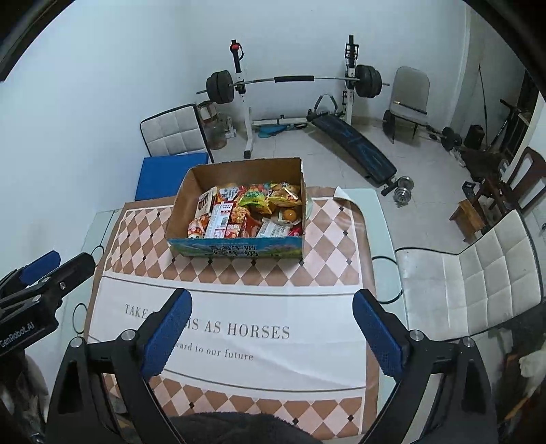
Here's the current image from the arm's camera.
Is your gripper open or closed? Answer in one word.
Open
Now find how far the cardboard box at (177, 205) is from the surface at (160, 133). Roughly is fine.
Roughly 85 centimetres.
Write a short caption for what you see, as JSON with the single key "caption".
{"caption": "A box of colourful packets on a diamond-patterned table, with a barbell on a rack behind it"}
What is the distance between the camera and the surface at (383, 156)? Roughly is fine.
It's about 152 centimetres away.
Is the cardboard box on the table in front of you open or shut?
Open
